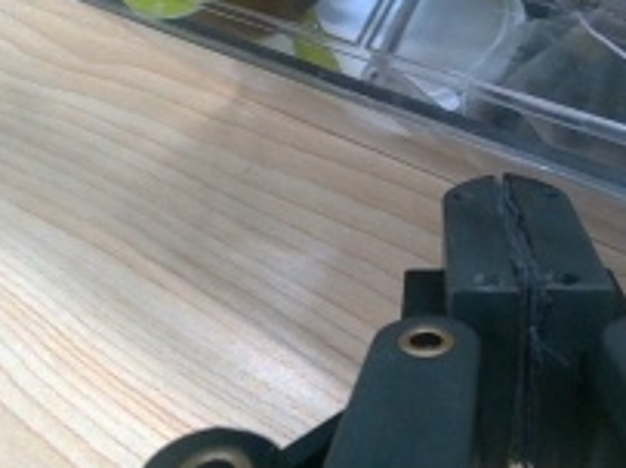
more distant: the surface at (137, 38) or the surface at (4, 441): surface at (137, 38)
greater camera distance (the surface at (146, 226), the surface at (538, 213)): surface at (146, 226)
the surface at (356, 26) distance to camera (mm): 142
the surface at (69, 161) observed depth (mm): 271
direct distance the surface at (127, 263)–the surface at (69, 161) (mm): 67
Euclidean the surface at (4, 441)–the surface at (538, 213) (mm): 160
